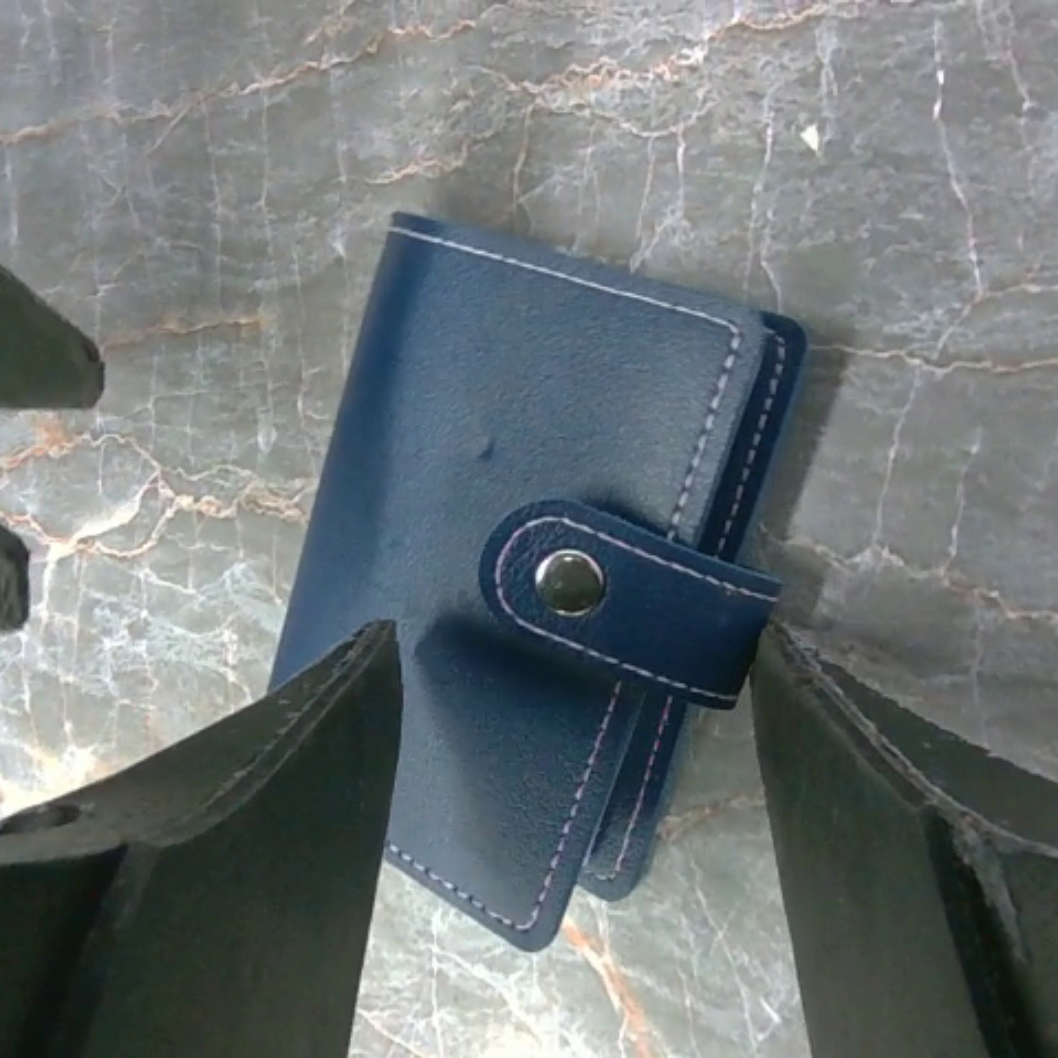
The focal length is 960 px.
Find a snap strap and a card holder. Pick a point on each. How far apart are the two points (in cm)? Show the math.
Snap strap: at (629, 598), depth ≈ 13.7 cm
Card holder: at (516, 422), depth ≈ 15.0 cm
Offset in the image plane ≈ 3.2 cm
Depth offset = 15.0 - 13.7 = 1.3 cm
Distance = √(offset in the image plane² + depth offset²) = √(3.2² + 1.3²) = 3.5 cm
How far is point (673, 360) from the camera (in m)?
0.14
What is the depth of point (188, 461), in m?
0.21
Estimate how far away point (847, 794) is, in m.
0.10
